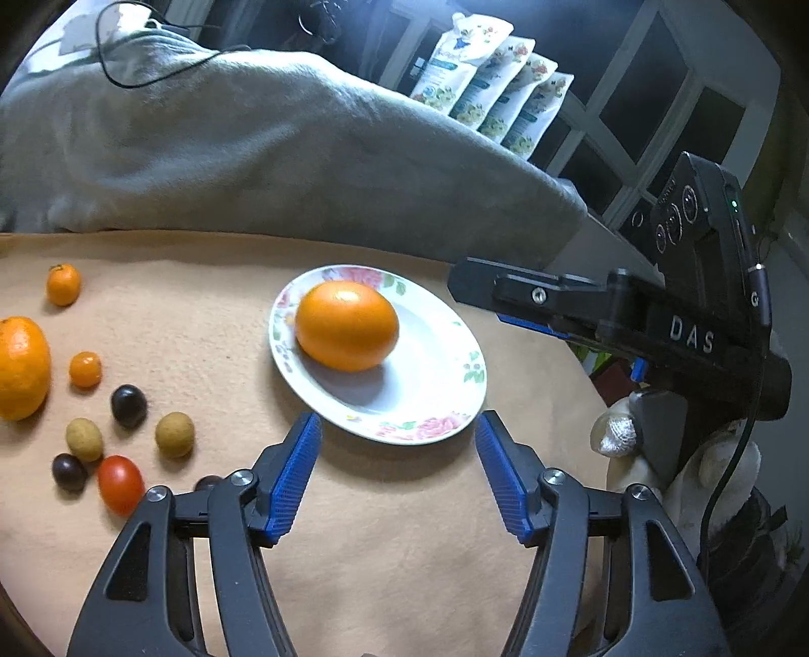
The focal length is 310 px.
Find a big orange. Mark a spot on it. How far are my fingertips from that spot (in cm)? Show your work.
Where the fingertips would meet: pixel (397, 417), depth ≈ 13.1 cm
Big orange: pixel (347, 325), depth ≈ 19.3 cm
Ahead = object depth − fingertip depth = 19.3 − 13.1 = 6.2 cm
Right of the fingertips ≈ -3.2 cm
Down from the fingertips ≈ -4.2 cm
Distance = √(ahead² + right² + down²) = √(6.2² + (-3.2)² + (-4.2)²) = 8.1 cm
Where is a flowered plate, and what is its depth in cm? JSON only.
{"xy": [425, 393], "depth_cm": 24.8}
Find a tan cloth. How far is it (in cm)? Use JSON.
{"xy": [397, 560], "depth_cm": 15.2}
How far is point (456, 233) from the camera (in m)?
0.375
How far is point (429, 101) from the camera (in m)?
0.387
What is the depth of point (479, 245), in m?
0.405
